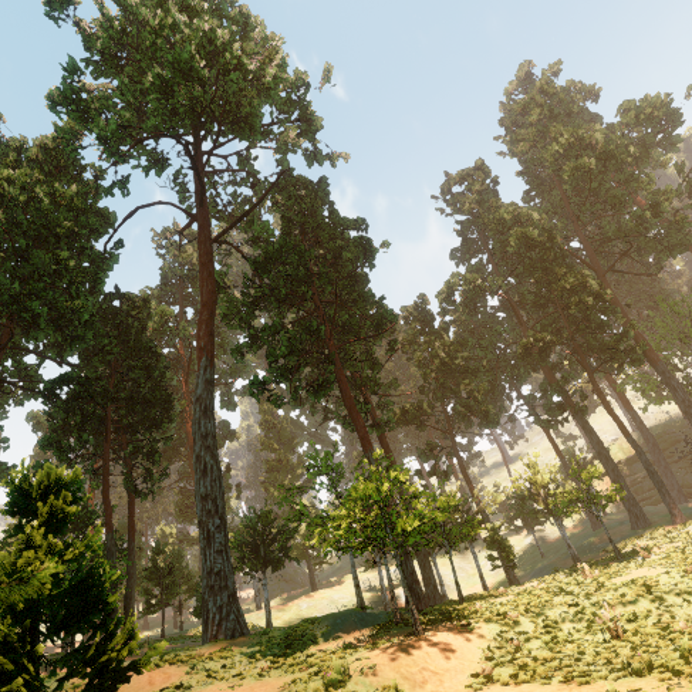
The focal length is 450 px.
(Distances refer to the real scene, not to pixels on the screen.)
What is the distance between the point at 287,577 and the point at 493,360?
39123 mm

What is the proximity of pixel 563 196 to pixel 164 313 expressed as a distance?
134 ft

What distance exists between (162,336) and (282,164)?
64.6ft

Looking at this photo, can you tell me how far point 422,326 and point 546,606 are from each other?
93.5 ft

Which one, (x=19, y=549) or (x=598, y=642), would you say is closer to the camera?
(x=19, y=549)

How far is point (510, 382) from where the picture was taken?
146 ft

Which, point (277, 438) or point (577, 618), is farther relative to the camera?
point (277, 438)

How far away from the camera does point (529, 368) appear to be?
4211 cm

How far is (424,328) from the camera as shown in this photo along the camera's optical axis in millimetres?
41387

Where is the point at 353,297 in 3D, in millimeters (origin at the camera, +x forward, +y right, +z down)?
(30289, 416, -3245)

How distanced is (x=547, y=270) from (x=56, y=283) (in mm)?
38724

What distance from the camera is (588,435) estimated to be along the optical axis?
3631 centimetres

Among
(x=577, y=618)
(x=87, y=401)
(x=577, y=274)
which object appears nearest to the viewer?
(x=577, y=618)

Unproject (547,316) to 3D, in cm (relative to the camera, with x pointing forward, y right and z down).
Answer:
(4043, 1748, -264)

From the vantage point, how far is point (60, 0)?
2625cm

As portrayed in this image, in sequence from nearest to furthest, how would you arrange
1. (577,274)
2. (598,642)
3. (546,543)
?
(598,642)
(577,274)
(546,543)

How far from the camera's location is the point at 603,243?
4379 cm

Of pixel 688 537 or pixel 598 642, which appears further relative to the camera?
pixel 688 537

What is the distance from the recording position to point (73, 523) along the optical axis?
28963mm

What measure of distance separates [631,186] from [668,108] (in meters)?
9.03

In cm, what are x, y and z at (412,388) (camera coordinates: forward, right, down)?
(5530, 793, 508)

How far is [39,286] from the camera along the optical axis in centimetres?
2686

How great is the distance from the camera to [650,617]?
1339 centimetres
